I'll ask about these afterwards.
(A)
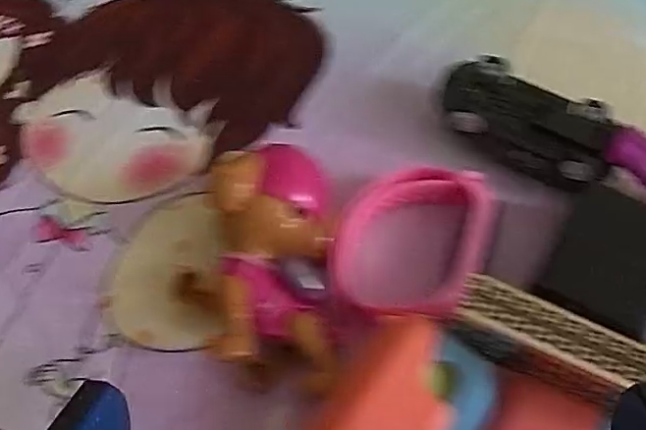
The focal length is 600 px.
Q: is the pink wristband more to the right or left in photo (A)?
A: Right.
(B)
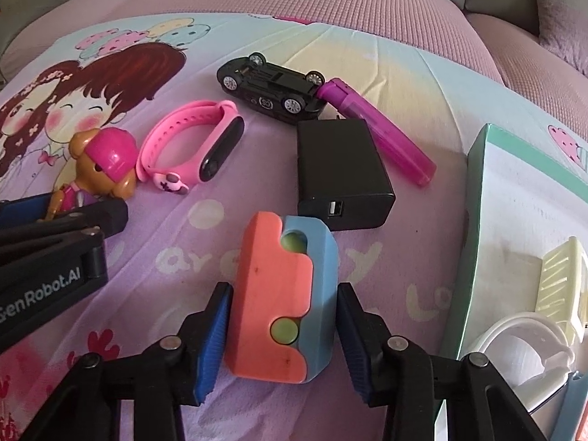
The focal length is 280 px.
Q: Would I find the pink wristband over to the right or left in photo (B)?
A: Left.
